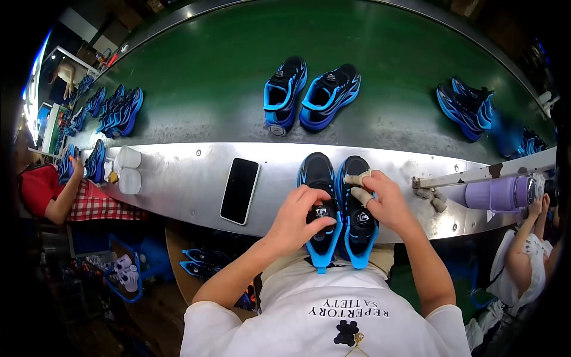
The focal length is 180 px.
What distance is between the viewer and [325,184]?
0.363 m

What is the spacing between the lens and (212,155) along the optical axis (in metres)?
0.477

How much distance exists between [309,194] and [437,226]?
40.6 cm

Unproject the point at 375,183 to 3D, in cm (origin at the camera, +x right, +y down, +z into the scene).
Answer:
(14.1, 1.9, 28.5)

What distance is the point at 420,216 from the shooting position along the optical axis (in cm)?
38.9

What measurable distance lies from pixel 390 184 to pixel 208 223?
0.445 m

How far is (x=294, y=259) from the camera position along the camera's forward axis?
42.3 centimetres

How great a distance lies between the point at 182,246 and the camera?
2.312 feet

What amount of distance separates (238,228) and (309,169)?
0.231m

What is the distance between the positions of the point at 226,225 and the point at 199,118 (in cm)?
34.4

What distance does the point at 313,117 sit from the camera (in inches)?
16.32

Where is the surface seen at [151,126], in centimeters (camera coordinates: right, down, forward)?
(-56.1, -18.5, 55.9)

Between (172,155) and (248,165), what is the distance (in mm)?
284

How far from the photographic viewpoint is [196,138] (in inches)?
20.22

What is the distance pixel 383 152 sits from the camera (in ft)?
2.758

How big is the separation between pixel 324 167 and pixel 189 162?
1.253ft

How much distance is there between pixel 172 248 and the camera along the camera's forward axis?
2.155ft

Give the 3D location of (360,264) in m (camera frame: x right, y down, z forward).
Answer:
(0.131, 0.175, 0.299)
